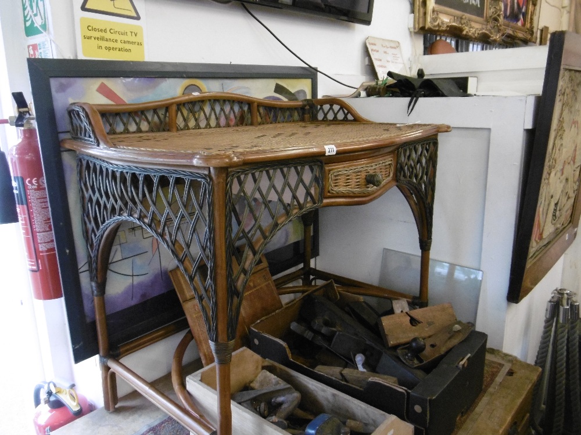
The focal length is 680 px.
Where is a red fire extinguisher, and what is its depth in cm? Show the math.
Pixel: (34, 207)
Edges: (17, 92), (46, 299)
Size in the image = √((46 - 17)² + (299 - 92)²) = 209 px
Actual size ≈ 51.8 cm
Depth = focal length × actual size / size in the image = 680 × 51.8 / 209 = 168.5 cm
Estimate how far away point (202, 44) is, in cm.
197.0
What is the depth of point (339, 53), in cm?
246.1
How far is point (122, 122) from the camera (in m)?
1.726
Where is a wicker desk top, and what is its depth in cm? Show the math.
Pixel: (247, 142)
Edges: (64, 145), (448, 130)
Size in the image = √((448 - 64)² + (145 - 130)²) = 384 px
Actual size ≈ 87.2 cm
Depth = focal length × actual size / size in the image = 680 × 87.2 / 384 = 154.4 cm
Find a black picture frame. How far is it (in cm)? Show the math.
Pixel: (60, 207)
Edges: (97, 353), (144, 63)
Size in the image = √((144 - 97)² + (353 - 63)²) = 294 px
Actual size ≈ 76.0 cm
Depth = focal length × actual size / size in the image = 680 × 76.0 / 294 = 175.8 cm
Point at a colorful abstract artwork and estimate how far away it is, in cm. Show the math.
Pixel: (132, 239)
Edges: (92, 318), (187, 79)
Size in the image = √((187 - 92)² + (318 - 79)²) = 257 px
Actual size ≈ 69.6 cm
Depth = focal length × actual size / size in the image = 680 × 69.6 / 257 = 184.2 cm
